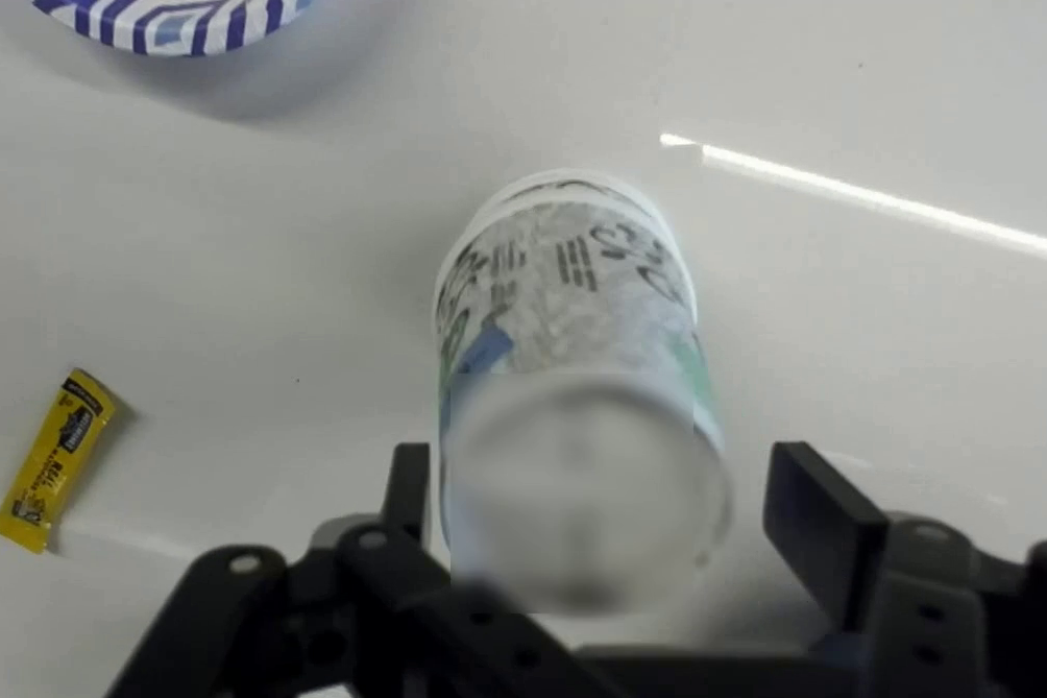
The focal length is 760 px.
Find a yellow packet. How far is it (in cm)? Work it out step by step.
Pixel: (56, 458)
Endpoints: (32, 447), (83, 475)
Apparent span = √((83 - 32)² + (475 - 447)²) = 58 px
Physical span ≈ 2.7 cm
Distance from the camera = focal length · physical span / apparent span = 760 · 2.7 / 58 = 35.4 cm
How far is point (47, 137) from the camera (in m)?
0.303
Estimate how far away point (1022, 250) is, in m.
0.279
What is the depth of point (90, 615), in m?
0.410
